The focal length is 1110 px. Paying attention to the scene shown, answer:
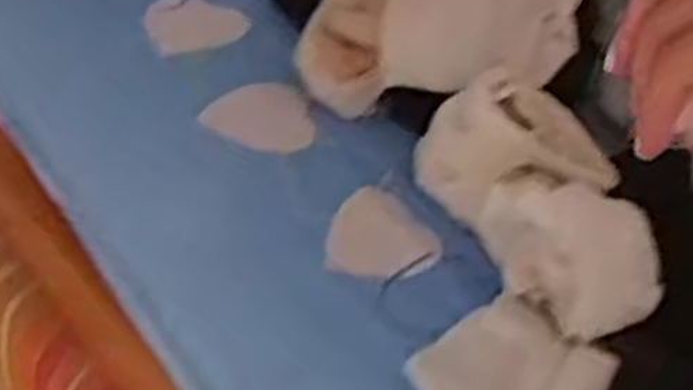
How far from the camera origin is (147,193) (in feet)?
1.888

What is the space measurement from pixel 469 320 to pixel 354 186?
0.350 feet

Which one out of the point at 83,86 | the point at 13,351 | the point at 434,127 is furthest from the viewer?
the point at 13,351

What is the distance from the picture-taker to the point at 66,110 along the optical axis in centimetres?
61.9

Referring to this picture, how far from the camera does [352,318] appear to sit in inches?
20.94

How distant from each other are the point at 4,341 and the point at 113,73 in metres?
0.213

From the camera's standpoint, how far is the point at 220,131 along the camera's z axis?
59.7 centimetres

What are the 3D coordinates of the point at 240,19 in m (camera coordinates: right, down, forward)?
(-0.064, -0.107, 0.669)

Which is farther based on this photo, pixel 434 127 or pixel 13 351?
pixel 13 351

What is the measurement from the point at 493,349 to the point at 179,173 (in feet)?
0.613

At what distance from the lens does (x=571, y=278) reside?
51.5cm

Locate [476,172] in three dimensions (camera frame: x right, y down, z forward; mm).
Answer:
(62, -11, 546)

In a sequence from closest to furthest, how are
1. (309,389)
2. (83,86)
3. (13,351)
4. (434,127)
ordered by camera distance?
1. (309,389)
2. (434,127)
3. (83,86)
4. (13,351)

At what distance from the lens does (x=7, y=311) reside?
0.723 m

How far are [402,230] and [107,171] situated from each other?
160 mm

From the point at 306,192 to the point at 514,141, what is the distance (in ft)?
0.360

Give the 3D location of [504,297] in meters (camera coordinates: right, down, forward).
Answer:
(0.074, 0.048, 0.539)

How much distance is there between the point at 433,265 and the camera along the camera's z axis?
0.553 metres

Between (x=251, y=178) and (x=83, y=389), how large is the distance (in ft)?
0.659

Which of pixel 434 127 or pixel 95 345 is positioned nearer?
pixel 434 127

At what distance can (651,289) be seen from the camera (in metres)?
0.516

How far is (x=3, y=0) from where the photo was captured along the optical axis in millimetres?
687

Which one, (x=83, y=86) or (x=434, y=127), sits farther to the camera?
(x=83, y=86)
